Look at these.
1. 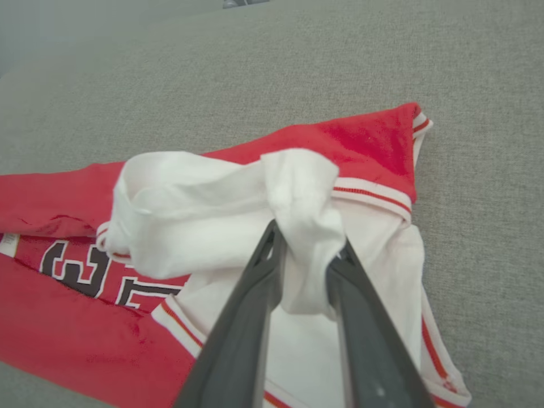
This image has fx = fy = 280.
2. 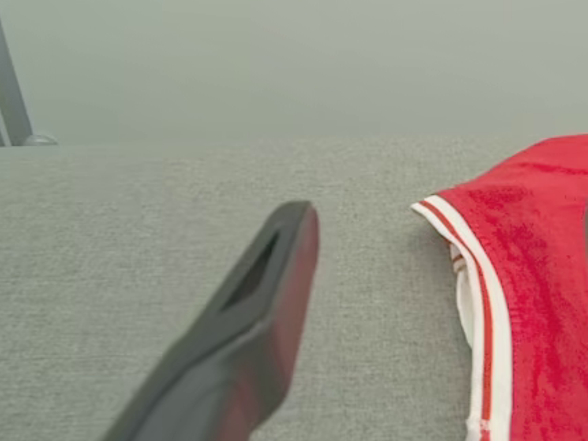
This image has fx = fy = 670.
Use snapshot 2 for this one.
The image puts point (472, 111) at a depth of 30.5in.
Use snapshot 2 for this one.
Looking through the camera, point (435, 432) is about 10.2in away.
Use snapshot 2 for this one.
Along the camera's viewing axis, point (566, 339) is 9.9in out.
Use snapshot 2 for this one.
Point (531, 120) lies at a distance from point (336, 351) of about 22.0in.
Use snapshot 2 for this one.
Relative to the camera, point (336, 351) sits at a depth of 11.8in.
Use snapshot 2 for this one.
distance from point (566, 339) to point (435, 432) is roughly 2.4in
